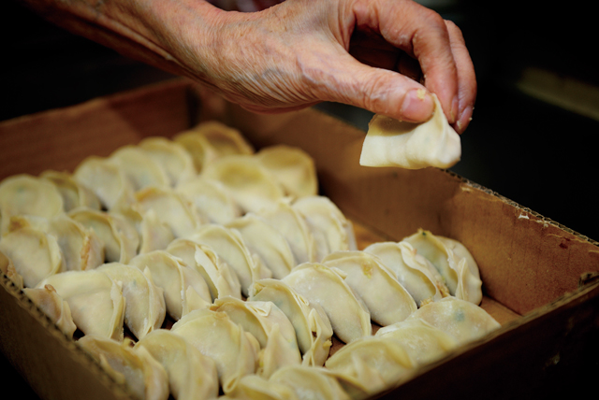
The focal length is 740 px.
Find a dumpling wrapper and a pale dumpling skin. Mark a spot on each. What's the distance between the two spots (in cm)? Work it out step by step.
Dumpling wrapper: at (411, 142), depth ≈ 47.5 cm
Pale dumpling skin: at (373, 286), depth ≈ 53.0 cm
Difference in the image plane ≈ 10.1 cm
Depth difference = 53.0 - 47.5 = 5.5 cm
Distance = √(difference in the image plane² + depth difference²) = √(10.1² + 5.5²) = 11.5 cm
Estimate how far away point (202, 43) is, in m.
0.542
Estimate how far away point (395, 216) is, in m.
0.645
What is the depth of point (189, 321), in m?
0.488
